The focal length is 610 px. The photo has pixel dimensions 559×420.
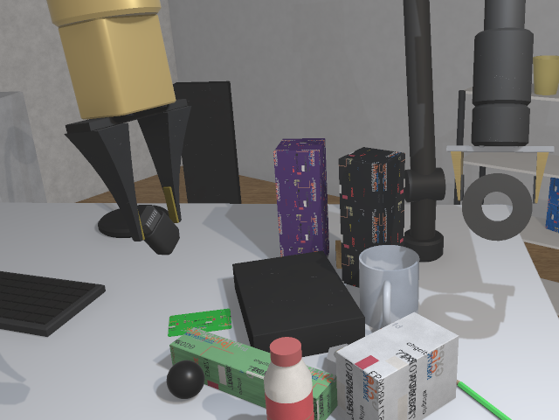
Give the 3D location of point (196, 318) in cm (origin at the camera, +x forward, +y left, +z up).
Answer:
(85.9, 11.7, -15.3)

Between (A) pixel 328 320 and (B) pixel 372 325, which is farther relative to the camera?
(B) pixel 372 325

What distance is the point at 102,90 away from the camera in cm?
40.8

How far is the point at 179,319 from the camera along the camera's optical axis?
0.860 meters

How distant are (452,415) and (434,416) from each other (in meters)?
0.019

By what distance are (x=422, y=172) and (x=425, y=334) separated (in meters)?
0.360

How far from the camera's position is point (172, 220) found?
0.479m

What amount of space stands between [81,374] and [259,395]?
23.9 centimetres

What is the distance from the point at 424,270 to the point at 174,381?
44.7 centimetres

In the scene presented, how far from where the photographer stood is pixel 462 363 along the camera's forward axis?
0.720m

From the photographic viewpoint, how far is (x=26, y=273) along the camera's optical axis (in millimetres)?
1036

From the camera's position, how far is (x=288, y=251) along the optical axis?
3.168 feet

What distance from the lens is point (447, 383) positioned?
64.6 centimetres

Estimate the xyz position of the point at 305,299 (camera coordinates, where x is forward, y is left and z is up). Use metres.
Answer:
(0.803, -0.034, -0.119)

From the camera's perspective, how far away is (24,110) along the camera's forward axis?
6.846 feet

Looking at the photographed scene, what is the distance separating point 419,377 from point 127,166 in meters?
0.370

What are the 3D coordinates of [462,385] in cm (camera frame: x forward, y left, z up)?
(67.3, -20.6, -19.7)

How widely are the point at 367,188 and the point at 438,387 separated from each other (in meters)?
0.302

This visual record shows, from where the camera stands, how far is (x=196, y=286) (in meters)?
0.950
